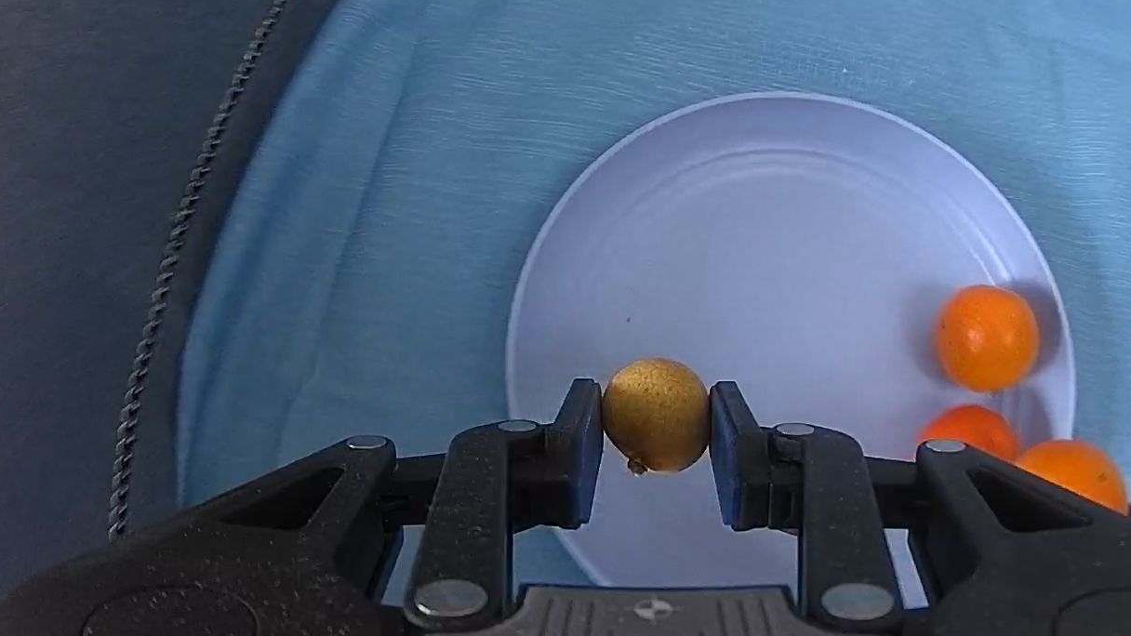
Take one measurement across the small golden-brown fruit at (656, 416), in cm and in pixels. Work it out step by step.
True size ≈ 2.3 cm
Opposite edges: (654, 358), (658, 471)
Size in the image = √((658 - 654)² + (471 - 358)²) = 113 px
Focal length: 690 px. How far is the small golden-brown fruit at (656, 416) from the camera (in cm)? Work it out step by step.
Distance = focal length · true size / size in the image = 690 · 2.3 / 113 = 14.0 cm
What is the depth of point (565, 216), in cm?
22.2
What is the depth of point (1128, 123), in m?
0.280
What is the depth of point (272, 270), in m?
0.231
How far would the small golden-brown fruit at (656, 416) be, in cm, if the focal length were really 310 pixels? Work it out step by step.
Distance = focal length · true size / size in the image = 310 · 2.3 / 113 = 6.3 cm
